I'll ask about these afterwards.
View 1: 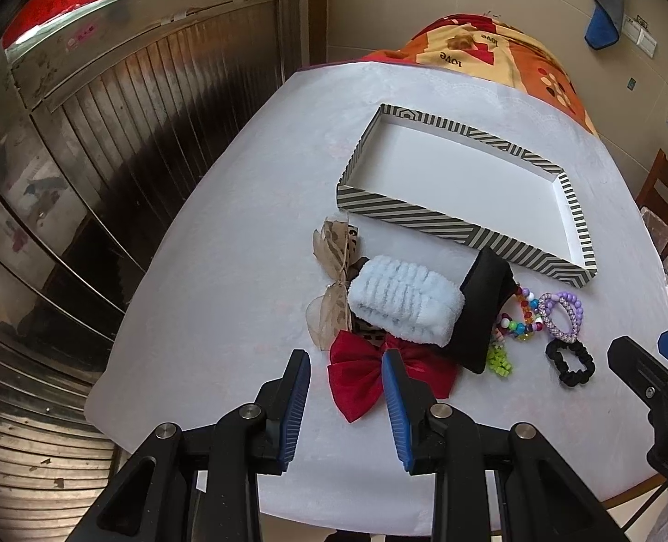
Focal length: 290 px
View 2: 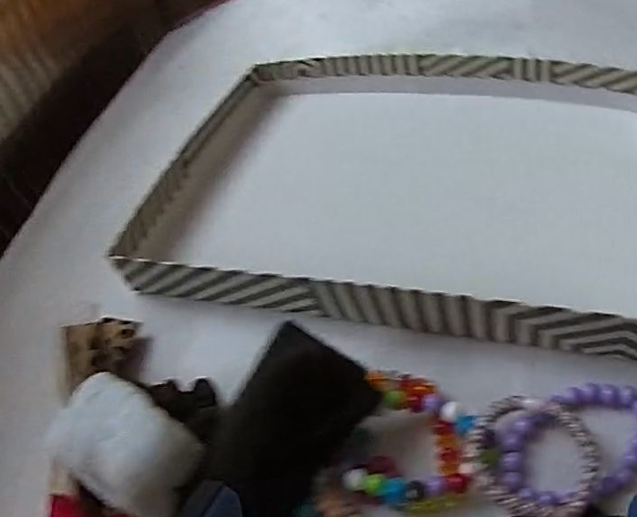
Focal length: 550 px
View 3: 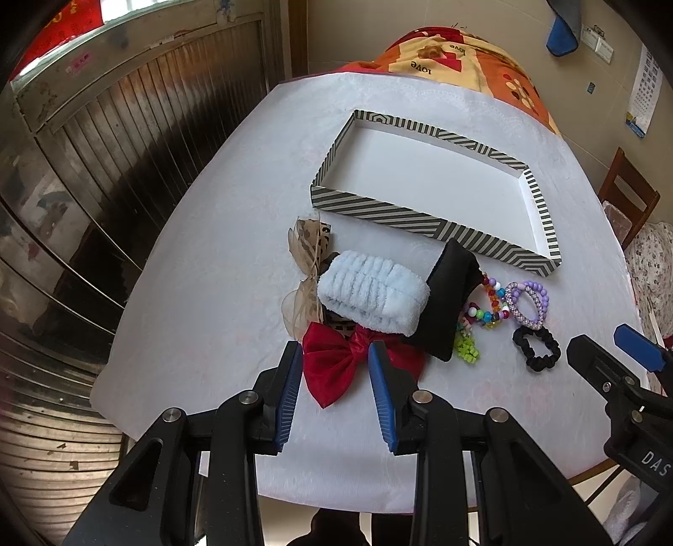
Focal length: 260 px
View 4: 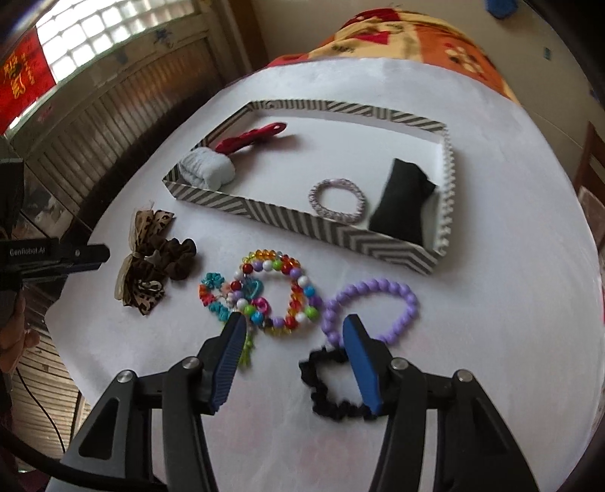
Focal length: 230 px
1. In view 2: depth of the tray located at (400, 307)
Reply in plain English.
The depth of the tray located at (400, 307) is 10 inches.
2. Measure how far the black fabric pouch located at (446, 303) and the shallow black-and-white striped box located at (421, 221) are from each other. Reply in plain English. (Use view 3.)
The straight-line distance between the black fabric pouch located at (446, 303) and the shallow black-and-white striped box located at (421, 221) is 4 inches.
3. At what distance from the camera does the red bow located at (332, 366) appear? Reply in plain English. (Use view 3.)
From where the picture was taken, the red bow located at (332, 366) is about 8 inches away.
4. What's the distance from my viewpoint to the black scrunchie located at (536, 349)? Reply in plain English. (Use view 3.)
The image puts the black scrunchie located at (536, 349) at a depth of 9 inches.
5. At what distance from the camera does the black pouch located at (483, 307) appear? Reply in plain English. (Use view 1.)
Judging by eye, the black pouch located at (483, 307) is 8 inches from the camera.
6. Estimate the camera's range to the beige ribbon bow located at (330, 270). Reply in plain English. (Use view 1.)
The beige ribbon bow located at (330, 270) is at a depth of 9 inches.
